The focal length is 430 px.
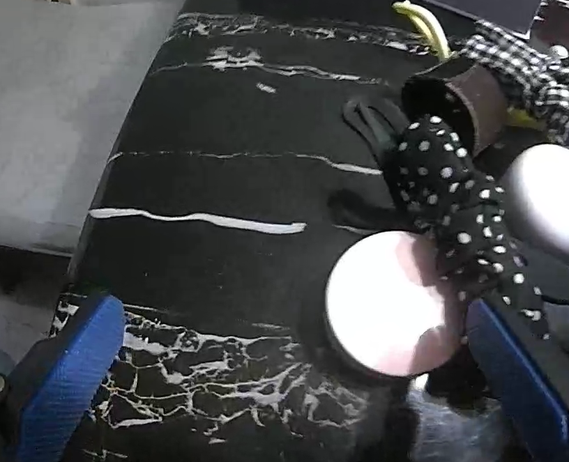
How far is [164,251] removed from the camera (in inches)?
6.57

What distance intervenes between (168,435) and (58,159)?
1.631 ft

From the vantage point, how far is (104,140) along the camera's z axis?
1.767 feet

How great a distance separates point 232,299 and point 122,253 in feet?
0.162

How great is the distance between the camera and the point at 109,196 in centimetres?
17.8

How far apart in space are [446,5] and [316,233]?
0.611ft

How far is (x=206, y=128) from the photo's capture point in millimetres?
194

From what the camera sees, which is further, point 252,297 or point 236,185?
point 236,185

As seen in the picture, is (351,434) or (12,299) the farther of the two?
(12,299)

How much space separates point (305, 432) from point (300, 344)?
3.3cm

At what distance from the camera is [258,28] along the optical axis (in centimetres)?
22.6

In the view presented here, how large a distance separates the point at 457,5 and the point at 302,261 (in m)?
0.200

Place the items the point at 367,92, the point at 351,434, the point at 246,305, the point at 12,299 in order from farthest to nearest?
the point at 12,299 > the point at 367,92 > the point at 246,305 > the point at 351,434

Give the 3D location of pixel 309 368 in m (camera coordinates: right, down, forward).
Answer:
(0.009, 0.050, 0.148)

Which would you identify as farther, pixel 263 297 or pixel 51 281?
pixel 51 281

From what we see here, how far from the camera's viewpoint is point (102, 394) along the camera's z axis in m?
0.141

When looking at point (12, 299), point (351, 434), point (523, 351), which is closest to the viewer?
point (523, 351)

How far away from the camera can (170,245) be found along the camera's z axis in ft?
0.552

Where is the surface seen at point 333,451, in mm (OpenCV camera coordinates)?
(16, 77, 135)

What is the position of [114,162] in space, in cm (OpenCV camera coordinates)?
(-8.0, -3.0, 18.7)

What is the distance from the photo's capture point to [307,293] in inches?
6.31

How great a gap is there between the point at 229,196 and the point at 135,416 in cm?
9.7

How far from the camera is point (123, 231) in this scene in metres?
0.171
